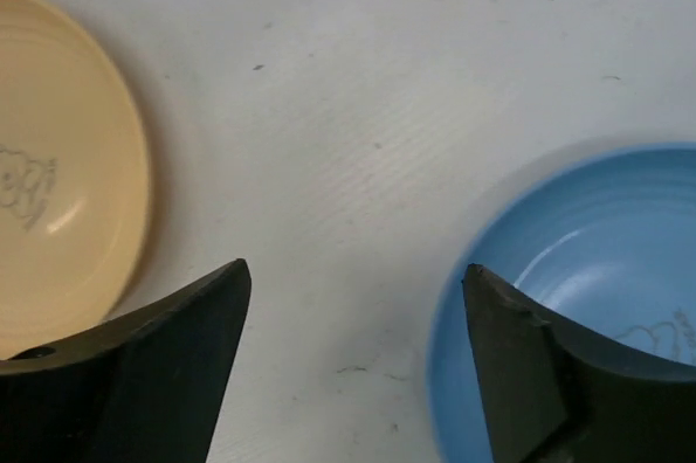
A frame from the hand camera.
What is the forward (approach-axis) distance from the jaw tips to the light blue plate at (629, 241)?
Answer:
42 millimetres.
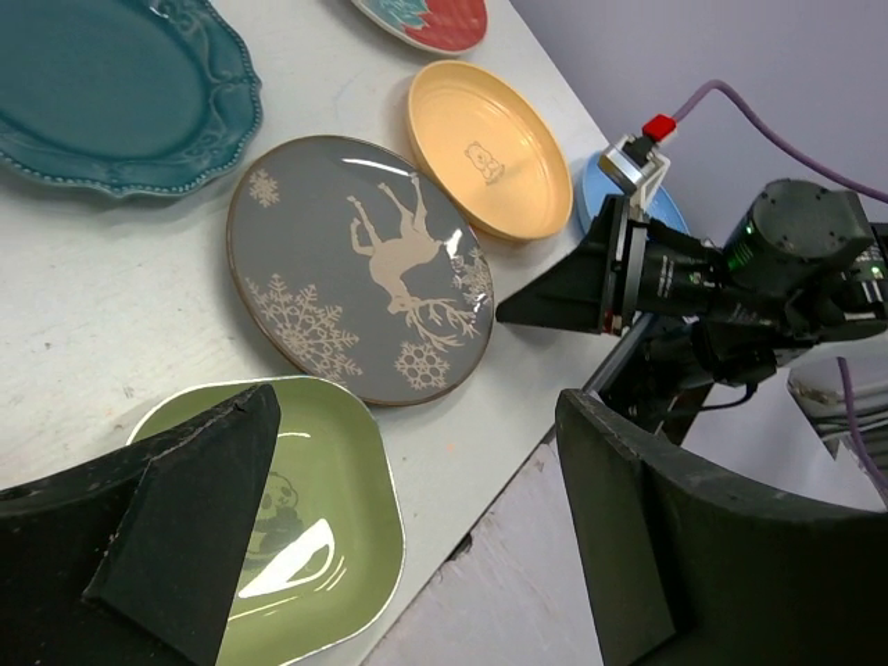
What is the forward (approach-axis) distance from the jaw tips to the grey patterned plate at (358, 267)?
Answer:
217 millimetres.
